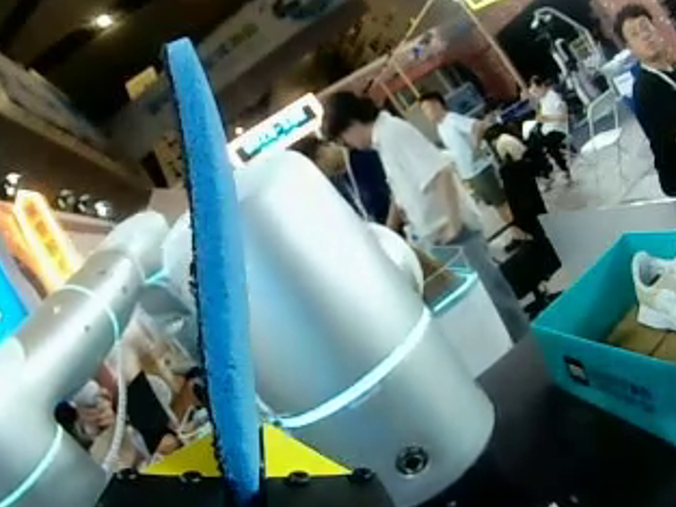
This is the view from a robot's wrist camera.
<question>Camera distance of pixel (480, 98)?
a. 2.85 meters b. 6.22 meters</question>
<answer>b. 6.22 meters</answer>
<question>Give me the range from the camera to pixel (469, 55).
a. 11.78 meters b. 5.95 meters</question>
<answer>b. 5.95 meters</answer>
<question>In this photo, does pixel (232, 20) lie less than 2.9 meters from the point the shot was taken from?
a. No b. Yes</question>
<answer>a. No</answer>
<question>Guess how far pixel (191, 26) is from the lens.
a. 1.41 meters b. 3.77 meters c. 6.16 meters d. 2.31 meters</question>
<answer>c. 6.16 meters</answer>
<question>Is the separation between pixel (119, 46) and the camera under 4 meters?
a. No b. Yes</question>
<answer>a. No</answer>
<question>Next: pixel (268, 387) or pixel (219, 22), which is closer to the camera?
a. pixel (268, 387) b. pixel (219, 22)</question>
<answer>a. pixel (268, 387)</answer>
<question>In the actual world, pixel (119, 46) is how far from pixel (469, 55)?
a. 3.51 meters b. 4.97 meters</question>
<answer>b. 4.97 meters</answer>
